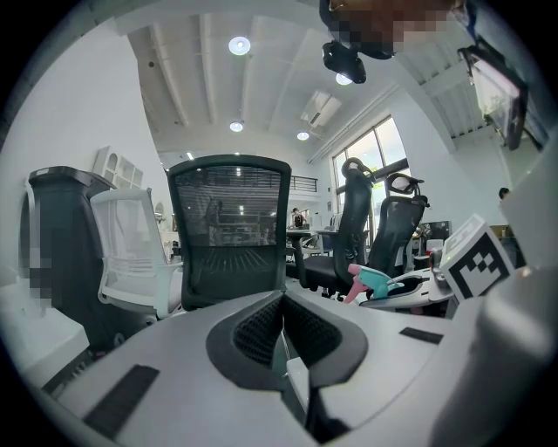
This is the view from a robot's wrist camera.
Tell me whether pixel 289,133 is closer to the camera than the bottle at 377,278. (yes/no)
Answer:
No
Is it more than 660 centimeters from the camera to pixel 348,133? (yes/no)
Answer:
No
